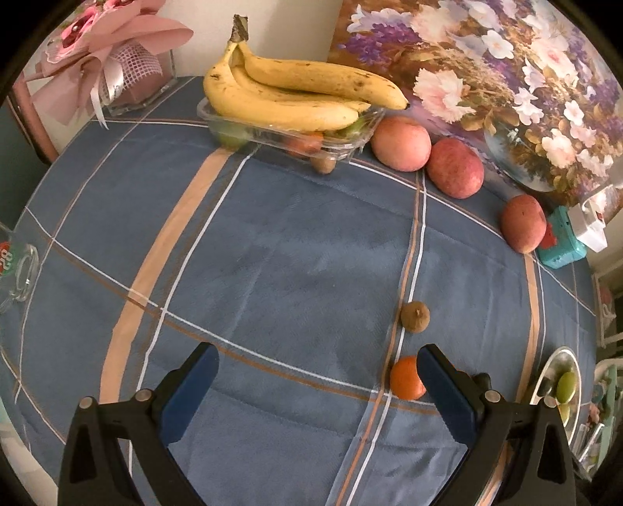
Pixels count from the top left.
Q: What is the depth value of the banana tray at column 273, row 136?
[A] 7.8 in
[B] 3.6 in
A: [A]
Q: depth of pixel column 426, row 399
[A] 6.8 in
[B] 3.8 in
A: [A]
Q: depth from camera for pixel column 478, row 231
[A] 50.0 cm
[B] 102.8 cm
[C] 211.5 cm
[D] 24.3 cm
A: [D]
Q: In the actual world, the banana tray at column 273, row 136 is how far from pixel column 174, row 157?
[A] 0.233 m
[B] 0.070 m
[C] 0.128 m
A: [C]
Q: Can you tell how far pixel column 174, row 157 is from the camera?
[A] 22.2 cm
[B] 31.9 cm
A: [A]
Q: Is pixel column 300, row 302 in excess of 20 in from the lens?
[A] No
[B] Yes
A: [A]
